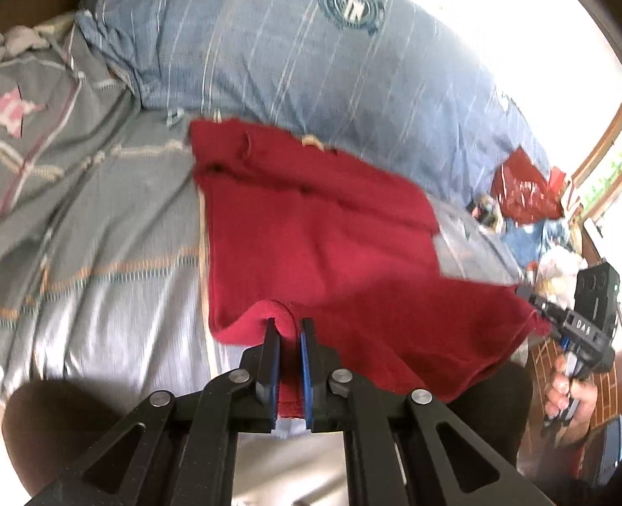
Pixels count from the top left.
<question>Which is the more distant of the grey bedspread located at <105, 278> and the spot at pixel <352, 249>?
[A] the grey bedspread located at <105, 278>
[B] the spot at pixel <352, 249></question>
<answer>[B] the spot at pixel <352, 249></answer>
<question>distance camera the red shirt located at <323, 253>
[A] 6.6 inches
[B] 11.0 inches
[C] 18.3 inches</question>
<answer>[B] 11.0 inches</answer>
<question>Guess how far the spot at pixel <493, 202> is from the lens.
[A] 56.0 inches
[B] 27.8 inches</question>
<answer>[B] 27.8 inches</answer>
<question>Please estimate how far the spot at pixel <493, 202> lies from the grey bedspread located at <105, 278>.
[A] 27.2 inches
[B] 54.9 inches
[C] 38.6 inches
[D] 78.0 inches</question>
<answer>[C] 38.6 inches</answer>
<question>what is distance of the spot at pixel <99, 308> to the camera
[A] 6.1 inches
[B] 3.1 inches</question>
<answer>[A] 6.1 inches</answer>
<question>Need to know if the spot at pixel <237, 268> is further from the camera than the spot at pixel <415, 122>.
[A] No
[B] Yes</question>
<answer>[A] No</answer>
